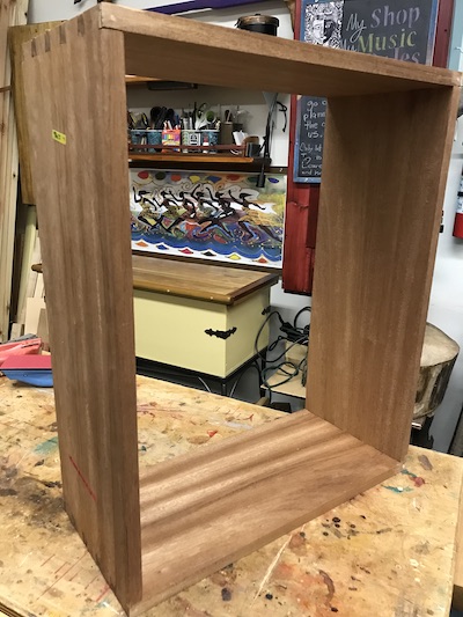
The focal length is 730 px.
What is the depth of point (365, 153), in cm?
118.2
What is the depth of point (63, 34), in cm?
95.8
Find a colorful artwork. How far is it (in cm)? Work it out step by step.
Pixel: (208, 215)
Edges: (130, 206), (283, 225)
Size in the image = sqrt((283 - 130)^2 + (225 - 206)^2) = 154 px
Actual size: about 46.1 cm
Depth = focal length * actual size / size in the image = 730 * 46.1 / 154 = 218.5 cm
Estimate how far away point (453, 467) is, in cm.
123.7
